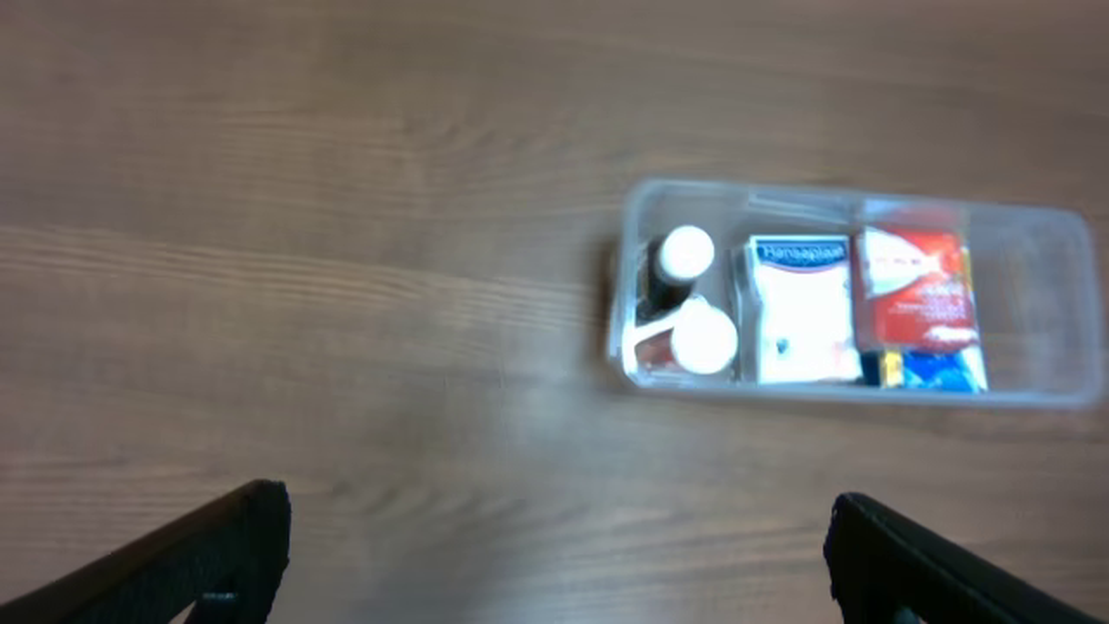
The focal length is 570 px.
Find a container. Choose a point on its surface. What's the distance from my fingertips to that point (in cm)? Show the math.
Where the fingertips would meet: at (550, 512), depth ≈ 9.5 cm
Container: at (1037, 293), depth ≈ 47.9 cm
Ahead = object depth − fingertip depth = 47.9 − 9.5 = 38.4 cm
Right of the fingertips ≈ 41.5 cm
Down from the fingertips ≈ -5.1 cm
Straight-line distance = √(ahead² + right² + down²) = √(38.4² + 41.5² + (-5.1)²) = 56.8 cm
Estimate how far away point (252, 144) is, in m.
0.438
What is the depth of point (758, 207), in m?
0.388
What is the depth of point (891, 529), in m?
0.079
